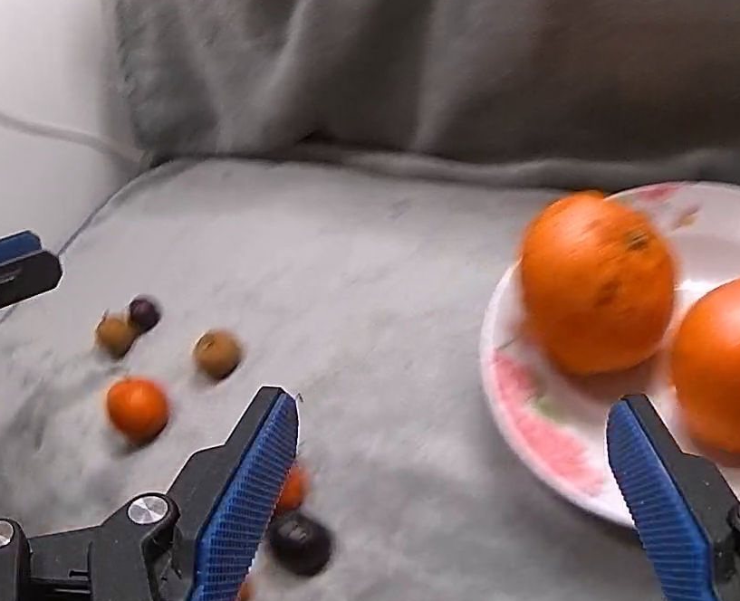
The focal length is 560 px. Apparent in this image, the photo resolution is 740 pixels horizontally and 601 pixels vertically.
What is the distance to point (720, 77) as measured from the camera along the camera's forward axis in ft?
0.728

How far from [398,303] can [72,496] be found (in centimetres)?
22.3

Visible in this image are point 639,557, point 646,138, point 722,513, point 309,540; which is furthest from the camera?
point 646,138

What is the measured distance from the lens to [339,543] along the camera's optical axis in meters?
0.215

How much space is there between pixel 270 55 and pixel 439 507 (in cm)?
32.1

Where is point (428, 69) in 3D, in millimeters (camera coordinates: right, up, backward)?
(35, 145, -328)

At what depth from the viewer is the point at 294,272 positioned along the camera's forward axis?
350 millimetres

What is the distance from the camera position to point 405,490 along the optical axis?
0.224 m

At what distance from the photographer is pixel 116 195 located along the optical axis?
0.517m

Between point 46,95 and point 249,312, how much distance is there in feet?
1.099

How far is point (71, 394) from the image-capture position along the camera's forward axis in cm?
34.0

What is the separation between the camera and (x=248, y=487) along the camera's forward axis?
0.303ft

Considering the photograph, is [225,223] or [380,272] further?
[225,223]

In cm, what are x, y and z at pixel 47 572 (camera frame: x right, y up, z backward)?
(-5.0, -4.2, -6.7)

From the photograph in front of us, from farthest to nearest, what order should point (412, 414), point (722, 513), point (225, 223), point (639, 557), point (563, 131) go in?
point (225, 223) → point (563, 131) → point (412, 414) → point (639, 557) → point (722, 513)

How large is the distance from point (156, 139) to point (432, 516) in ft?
1.417

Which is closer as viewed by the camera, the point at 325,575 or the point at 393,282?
the point at 325,575

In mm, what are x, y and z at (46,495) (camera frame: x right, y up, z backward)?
(-199, -120, -284)

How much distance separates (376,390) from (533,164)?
17.7 centimetres

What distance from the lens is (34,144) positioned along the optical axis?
1.492ft

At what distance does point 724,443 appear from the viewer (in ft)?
0.528

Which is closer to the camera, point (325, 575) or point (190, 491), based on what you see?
point (190, 491)

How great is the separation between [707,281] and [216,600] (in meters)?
0.246
